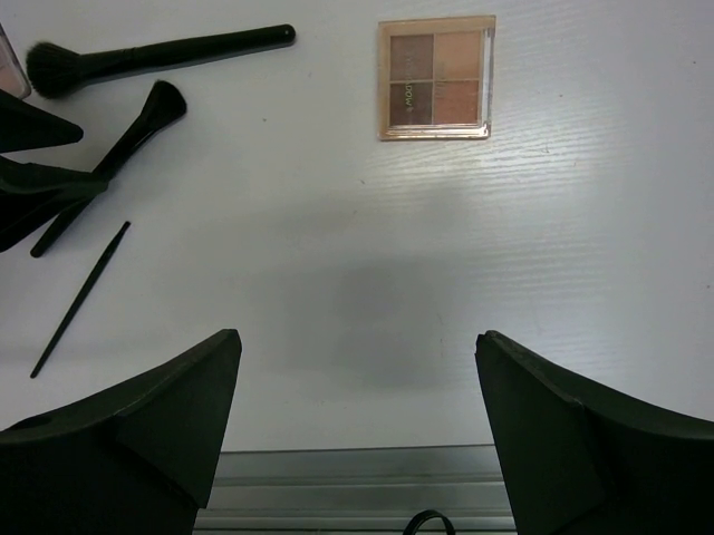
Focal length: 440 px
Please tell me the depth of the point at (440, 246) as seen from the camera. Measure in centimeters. The point at (440, 246) is at a depth of 28.5 cm.
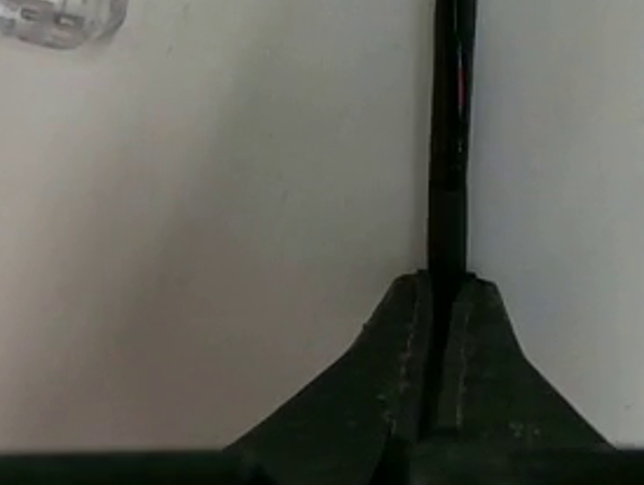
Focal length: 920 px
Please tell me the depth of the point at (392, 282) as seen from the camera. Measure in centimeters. The point at (392, 282) is at a depth of 14.3 cm.
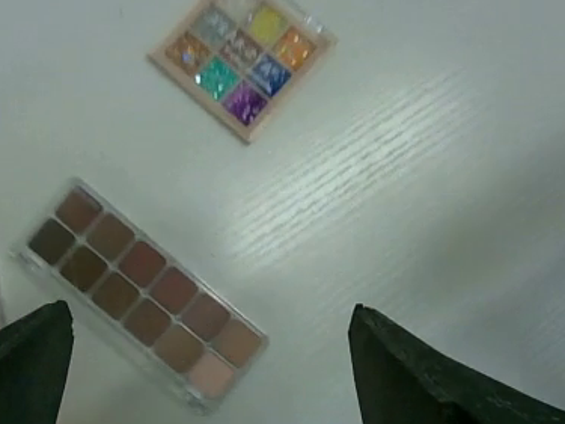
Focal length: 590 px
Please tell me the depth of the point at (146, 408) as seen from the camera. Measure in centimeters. The point at (146, 408) is at a depth of 29.4 cm.
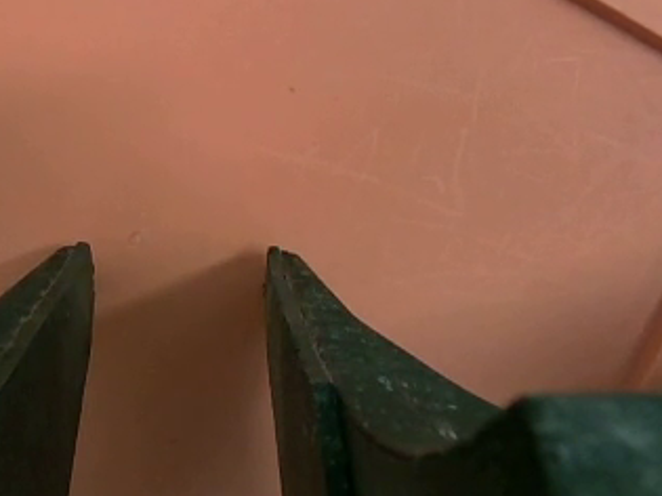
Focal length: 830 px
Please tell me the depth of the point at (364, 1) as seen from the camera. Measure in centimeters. The point at (364, 1) is at a depth of 15.1 cm.
